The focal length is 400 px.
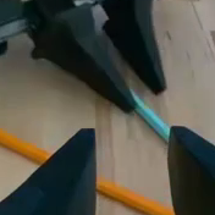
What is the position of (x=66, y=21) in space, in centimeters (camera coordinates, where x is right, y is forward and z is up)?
(-2.5, 24.2, 5.3)

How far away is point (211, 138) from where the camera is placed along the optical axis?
26.7 centimetres

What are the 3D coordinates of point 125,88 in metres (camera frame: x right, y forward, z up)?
(0.011, 0.266, 0.013)

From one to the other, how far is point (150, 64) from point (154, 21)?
71mm

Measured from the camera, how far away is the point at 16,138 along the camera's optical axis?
0.803ft

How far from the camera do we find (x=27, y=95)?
0.271m

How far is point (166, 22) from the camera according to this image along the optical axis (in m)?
0.339

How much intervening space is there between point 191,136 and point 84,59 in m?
0.167

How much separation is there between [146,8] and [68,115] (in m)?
0.093

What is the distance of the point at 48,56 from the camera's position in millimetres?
277

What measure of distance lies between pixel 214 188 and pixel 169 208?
165mm

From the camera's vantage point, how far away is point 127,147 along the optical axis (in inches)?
10.04

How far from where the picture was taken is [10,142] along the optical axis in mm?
242

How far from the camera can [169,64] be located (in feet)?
1.006

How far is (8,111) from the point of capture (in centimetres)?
26.1

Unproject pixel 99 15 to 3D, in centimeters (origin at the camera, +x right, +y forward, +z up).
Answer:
(-0.7, 32.6, 7.6)
